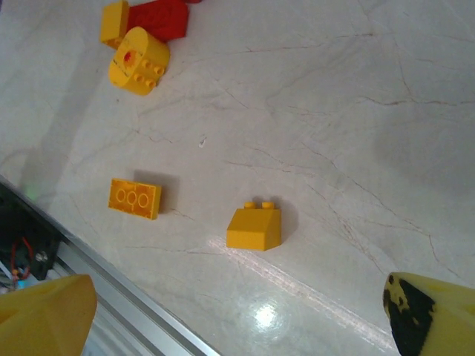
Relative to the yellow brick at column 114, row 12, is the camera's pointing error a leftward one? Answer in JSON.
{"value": "no"}

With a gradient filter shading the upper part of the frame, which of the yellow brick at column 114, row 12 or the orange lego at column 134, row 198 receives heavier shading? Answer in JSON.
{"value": "the yellow brick"}

